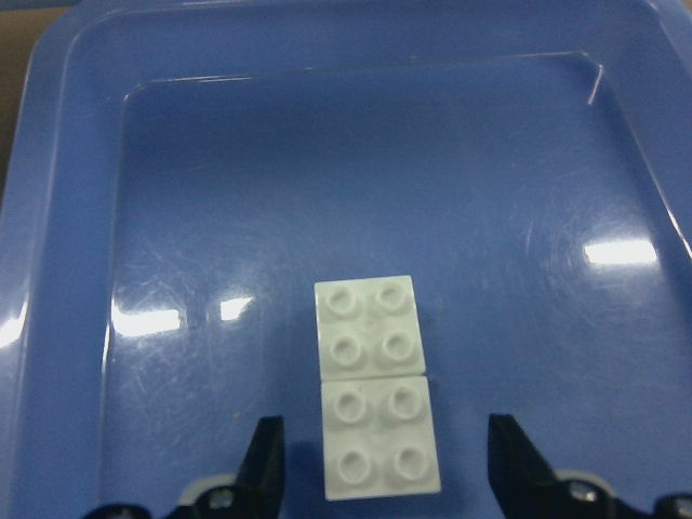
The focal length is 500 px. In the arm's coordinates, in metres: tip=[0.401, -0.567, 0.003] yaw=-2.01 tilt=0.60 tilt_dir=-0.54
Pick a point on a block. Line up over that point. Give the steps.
Block: pixel (381, 453)
Going straight down, the gripper lands at: (385, 440)
Error right in the picture ≈ -0.004 m
Error up in the picture ≈ -0.006 m
Picture right, in the arm's axes = (cos(yaw), sin(yaw)) = (cos(-2.01), sin(-2.01)) = (-0.425, -0.905)
Picture up, in the arm's axes = (-sin(yaw), cos(yaw)) = (0.905, -0.425)
Move = error right × picture right + error up × picture up = -0.004 × (-0.425, -0.905) + (-0.006) × (0.905, -0.425) = (-0.004, 0.006) m
Goal = tip + move = (0.401, -0.567) + (-0.004, 0.006) = (0.397, -0.561) m
Distance to move = √((-0.004)² + 0.006²) = 0.007 m
Lined up before the move (within 0.02 m)? 0.007 < 0.02, so yes
